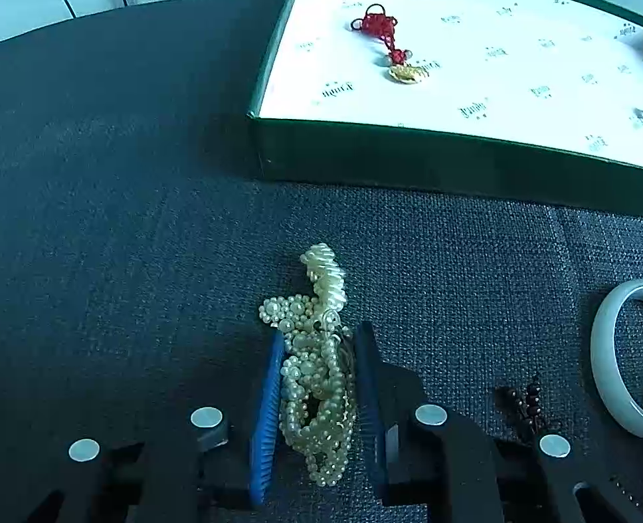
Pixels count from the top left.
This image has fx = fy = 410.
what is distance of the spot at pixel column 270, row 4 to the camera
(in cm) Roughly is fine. 26 cm or so.
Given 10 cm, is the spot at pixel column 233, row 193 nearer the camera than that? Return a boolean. false
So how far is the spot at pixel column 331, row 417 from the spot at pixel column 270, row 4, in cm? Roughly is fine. Approximately 29 cm.
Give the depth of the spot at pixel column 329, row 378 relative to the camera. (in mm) 118 mm, roughly.
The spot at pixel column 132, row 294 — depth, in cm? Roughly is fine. That's 15 cm.
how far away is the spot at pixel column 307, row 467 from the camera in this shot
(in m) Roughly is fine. About 0.12 m from the camera.
